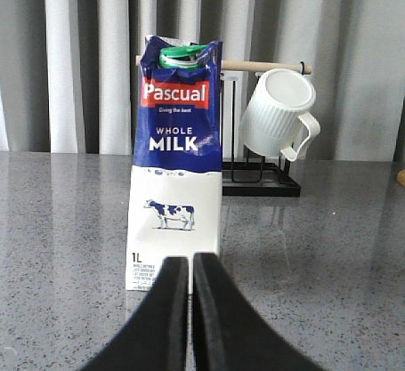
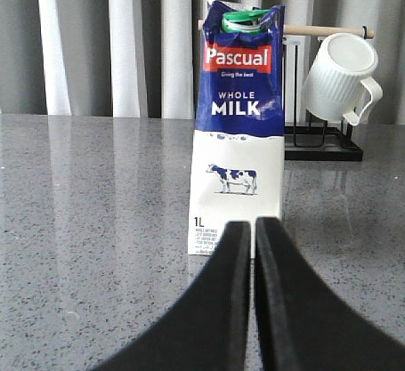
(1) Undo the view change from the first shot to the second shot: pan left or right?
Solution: Right.
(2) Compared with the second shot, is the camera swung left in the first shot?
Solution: No.
